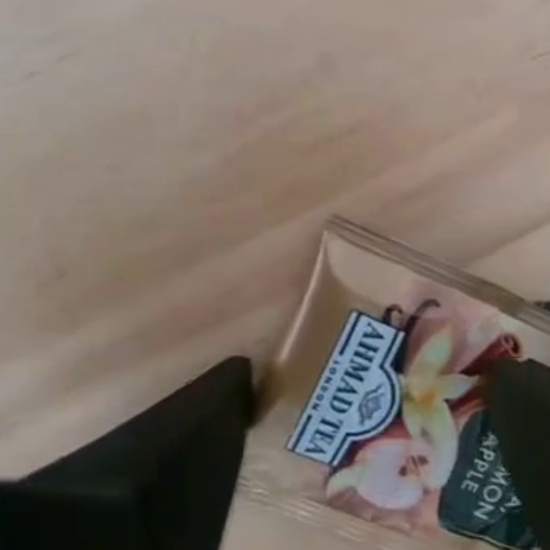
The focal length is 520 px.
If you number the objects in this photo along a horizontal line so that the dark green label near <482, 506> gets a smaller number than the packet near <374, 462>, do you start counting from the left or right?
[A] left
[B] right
[B] right
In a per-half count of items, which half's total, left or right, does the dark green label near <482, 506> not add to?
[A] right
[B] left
[B] left
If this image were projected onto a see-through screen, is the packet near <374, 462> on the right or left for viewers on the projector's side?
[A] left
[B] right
[B] right
